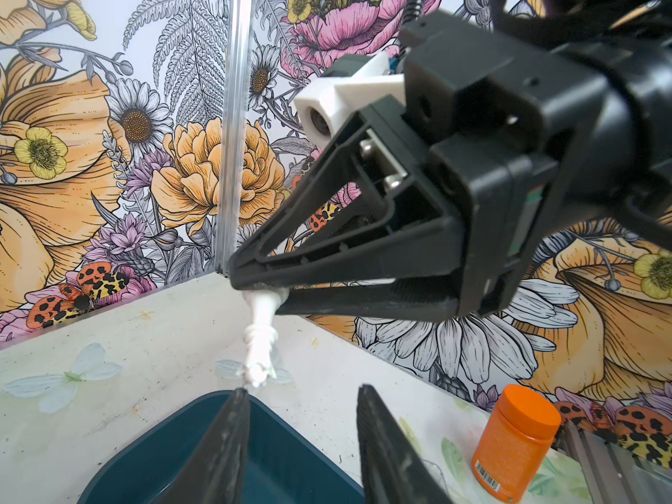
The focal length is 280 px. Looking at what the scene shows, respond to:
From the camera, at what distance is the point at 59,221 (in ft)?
1.30

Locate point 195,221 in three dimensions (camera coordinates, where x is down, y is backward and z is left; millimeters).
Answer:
(-68, -634, 333)

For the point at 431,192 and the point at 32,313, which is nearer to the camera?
the point at 431,192

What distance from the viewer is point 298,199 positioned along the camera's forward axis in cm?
11.2

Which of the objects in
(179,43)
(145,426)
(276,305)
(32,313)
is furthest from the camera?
(179,43)

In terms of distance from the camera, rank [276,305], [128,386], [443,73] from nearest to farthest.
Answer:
[443,73] < [276,305] < [128,386]

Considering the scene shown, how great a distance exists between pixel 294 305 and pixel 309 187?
0.04m

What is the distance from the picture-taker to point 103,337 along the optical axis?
0.41m

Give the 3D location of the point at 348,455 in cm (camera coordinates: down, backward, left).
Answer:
(22.3, -34.6, -1.3)

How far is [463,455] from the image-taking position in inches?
15.21

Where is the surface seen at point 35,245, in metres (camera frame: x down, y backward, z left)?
(-0.009, -0.377, 0.452)

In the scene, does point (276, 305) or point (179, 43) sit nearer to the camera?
point (276, 305)

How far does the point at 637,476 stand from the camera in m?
0.43

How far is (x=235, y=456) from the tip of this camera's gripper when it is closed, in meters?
0.03

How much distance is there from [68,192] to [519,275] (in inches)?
22.40

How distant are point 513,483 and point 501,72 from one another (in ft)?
1.34

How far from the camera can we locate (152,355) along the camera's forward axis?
1.319 ft

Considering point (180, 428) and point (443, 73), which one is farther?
point (180, 428)

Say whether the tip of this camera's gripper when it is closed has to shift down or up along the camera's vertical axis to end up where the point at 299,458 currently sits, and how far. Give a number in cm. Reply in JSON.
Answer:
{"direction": "down", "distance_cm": 13.6}

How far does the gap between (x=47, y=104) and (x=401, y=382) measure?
25.63 inches

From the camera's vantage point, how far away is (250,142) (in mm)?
638

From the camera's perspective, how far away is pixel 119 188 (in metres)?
0.46

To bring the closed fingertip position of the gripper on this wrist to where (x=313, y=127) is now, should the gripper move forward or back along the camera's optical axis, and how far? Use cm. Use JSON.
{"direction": "forward", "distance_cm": 8.3}

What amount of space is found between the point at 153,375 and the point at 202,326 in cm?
12.0

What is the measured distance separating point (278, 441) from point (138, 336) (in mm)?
302

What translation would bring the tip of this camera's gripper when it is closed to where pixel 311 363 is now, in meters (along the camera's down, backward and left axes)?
(0.123, -0.374, 0.032)

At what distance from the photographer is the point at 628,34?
100 millimetres
